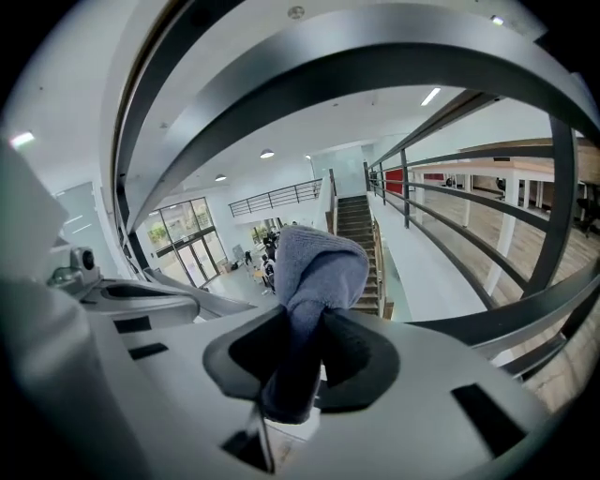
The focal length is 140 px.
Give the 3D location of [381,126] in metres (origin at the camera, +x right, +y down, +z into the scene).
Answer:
(2.949, -4.093, 4.074)

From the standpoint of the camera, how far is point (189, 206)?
620.1 centimetres

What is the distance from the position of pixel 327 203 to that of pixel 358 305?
3161 mm

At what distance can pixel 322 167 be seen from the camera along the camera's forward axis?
6.95 metres

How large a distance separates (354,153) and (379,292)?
20.726 feet

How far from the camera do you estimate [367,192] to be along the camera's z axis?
16.528 ft

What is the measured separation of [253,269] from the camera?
5590 millimetres

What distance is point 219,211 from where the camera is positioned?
7678 millimetres

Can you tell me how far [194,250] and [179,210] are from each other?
2.19m

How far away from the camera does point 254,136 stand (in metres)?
4.98

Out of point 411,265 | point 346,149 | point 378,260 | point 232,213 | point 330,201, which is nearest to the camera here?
point 411,265

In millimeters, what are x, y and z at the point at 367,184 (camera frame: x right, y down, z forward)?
(2608, -2045, 5108)

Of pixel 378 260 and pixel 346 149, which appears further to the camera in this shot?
pixel 346 149

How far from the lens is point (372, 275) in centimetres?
358.6

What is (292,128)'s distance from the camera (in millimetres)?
5026

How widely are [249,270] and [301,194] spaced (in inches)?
162.22

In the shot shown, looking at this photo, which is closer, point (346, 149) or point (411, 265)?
point (411, 265)
